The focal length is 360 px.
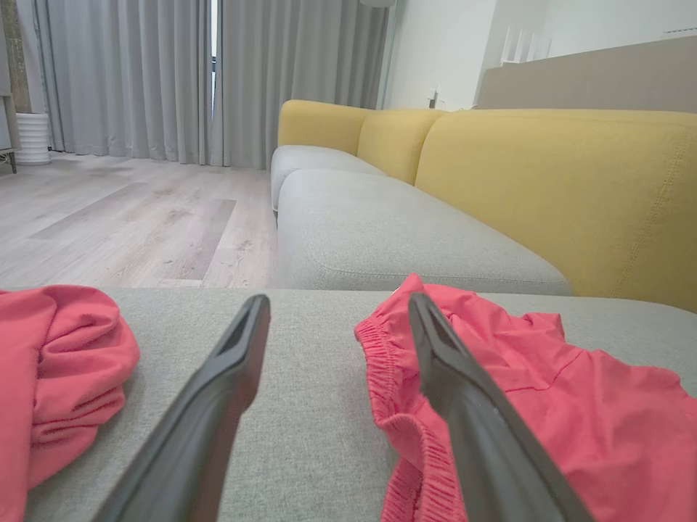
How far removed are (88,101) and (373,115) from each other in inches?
98.90

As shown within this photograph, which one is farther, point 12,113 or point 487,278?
point 12,113

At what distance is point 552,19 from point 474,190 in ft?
3.79

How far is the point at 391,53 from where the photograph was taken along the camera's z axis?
311.9 centimetres

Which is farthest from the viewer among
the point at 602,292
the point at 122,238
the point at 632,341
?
the point at 122,238

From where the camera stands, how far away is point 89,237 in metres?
1.40

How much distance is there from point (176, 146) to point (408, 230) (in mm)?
3184

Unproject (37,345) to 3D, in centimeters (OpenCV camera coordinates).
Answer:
(-17.5, 4.7, 18.7)

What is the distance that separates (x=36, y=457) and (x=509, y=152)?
1143mm

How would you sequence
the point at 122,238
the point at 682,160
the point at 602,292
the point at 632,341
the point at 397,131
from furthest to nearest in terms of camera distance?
the point at 397,131, the point at 122,238, the point at 602,292, the point at 682,160, the point at 632,341

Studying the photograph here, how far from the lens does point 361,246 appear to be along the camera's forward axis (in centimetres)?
66.5

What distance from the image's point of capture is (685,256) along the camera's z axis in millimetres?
671

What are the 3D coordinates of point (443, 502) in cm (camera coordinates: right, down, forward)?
(4.1, 10.4, 14.8)

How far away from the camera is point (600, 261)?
723 mm

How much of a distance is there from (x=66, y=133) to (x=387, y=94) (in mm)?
2848

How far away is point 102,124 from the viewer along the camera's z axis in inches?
121.33

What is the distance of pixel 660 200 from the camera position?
25.29 inches

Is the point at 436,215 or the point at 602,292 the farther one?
the point at 436,215

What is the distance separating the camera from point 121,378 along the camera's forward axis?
0.20 meters

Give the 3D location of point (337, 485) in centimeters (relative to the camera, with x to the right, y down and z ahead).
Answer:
(-0.6, 12.3, 18.8)

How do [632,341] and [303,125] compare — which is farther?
[303,125]

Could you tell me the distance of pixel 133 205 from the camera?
188.0 centimetres

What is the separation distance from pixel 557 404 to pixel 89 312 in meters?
0.33
